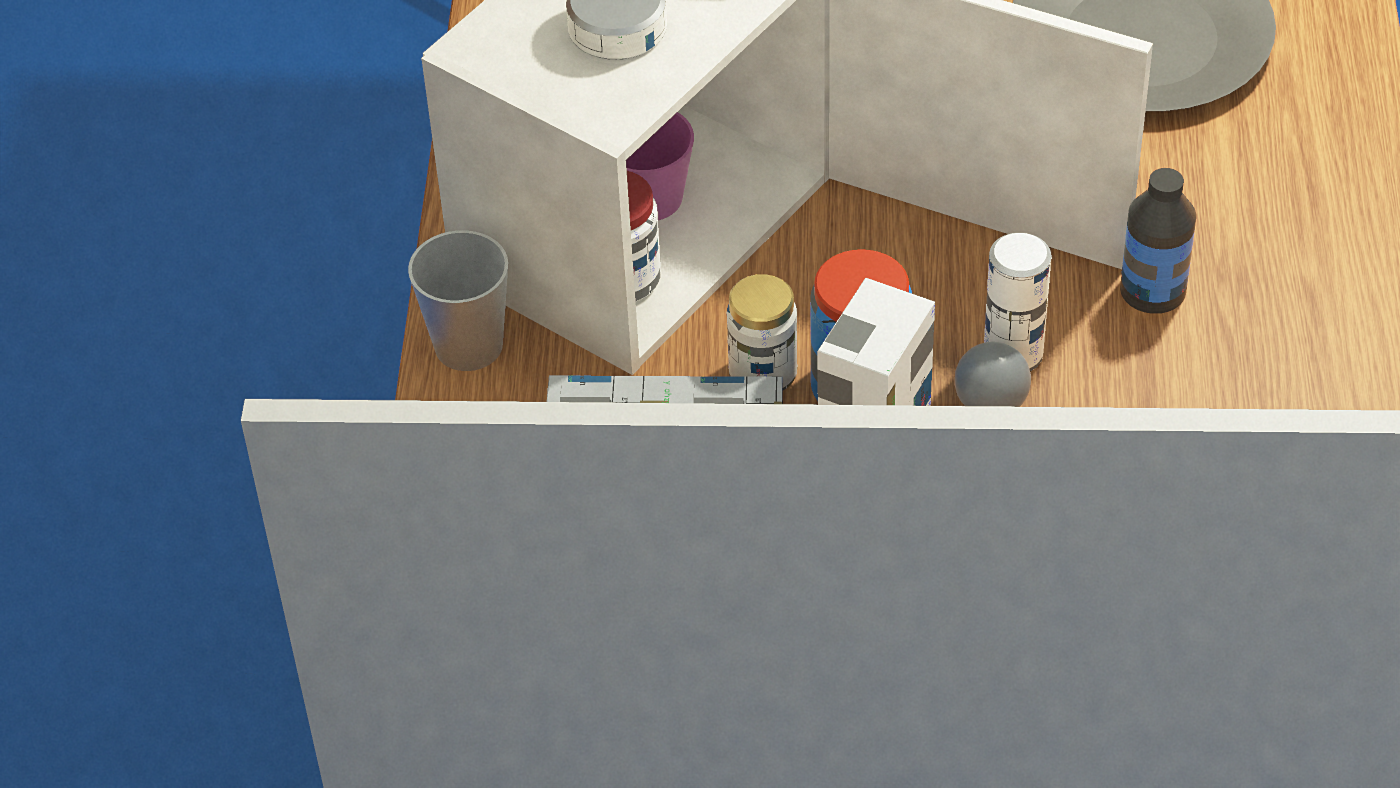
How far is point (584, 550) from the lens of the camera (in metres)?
2.12

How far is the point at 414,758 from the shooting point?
2.33 meters

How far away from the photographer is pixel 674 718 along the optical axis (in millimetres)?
2270

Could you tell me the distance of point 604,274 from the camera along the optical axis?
8.459 ft

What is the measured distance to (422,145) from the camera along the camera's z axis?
4.20 metres

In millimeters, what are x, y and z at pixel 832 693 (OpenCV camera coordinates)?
(100, 225, 2237)

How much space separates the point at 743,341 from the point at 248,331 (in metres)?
1.53

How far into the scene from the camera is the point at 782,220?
2770 mm

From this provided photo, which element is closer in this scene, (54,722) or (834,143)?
(834,143)

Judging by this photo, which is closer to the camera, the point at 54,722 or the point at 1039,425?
the point at 1039,425

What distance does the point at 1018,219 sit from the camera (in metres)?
2.73

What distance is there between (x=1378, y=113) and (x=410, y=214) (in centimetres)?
164.3

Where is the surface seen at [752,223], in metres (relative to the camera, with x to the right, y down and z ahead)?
(0.049, -0.158, 2.760)

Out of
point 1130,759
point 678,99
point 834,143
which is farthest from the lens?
point 834,143

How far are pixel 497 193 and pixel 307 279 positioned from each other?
4.843 feet

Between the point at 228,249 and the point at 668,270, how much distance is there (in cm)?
149.0

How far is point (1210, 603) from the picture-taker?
2135mm

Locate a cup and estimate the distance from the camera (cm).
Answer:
(462, 296), 268.2 cm

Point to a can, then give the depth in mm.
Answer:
(1018, 294), 2558 mm
